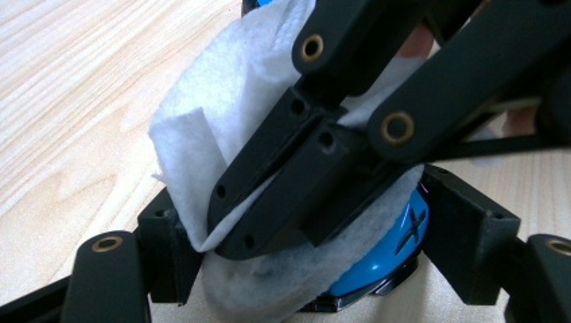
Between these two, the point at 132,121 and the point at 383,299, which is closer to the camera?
the point at 383,299

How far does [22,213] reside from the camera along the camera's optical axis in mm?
113

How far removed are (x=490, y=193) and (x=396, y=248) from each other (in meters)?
0.053

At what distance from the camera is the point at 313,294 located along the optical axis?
0.257 feet

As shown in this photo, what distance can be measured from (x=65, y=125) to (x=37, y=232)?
50 millimetres

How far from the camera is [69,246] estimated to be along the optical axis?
0.346 ft

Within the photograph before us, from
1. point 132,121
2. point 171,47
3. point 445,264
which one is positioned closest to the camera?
point 445,264

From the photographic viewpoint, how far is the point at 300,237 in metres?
0.068

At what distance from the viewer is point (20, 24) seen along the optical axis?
172mm

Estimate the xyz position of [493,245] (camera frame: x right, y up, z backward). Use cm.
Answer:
(4.8, -1.9, -6.7)

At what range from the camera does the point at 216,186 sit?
0.071m

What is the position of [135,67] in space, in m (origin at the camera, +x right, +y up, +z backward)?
(-0.078, 0.048, -0.150)

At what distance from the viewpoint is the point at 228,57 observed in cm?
7.2

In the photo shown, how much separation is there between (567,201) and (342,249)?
0.317ft

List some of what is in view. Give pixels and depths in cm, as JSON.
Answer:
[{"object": "white wipe", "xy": [204, 121], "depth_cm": 7.0}]

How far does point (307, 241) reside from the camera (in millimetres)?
71

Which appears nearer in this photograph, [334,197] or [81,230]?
[334,197]

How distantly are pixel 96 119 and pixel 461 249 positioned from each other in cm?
15.1
